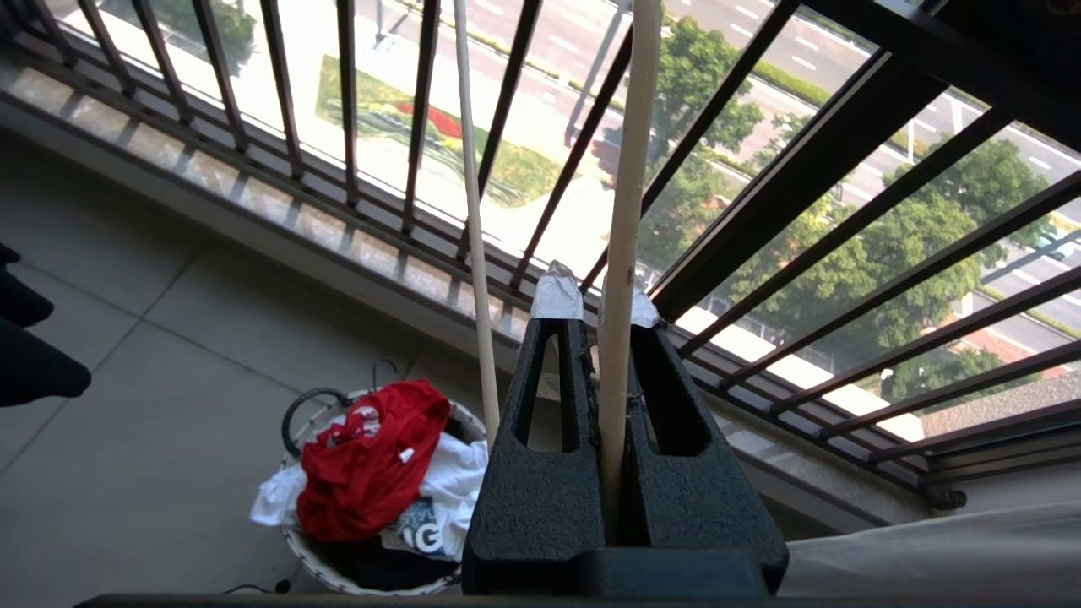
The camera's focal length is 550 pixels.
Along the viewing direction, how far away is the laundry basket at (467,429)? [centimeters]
100.6 centimeters
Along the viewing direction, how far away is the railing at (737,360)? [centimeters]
117.9 centimeters
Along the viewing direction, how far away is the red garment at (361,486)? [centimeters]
82.7 centimeters
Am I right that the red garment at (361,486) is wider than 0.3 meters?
no
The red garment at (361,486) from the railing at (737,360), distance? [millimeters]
786 millimeters
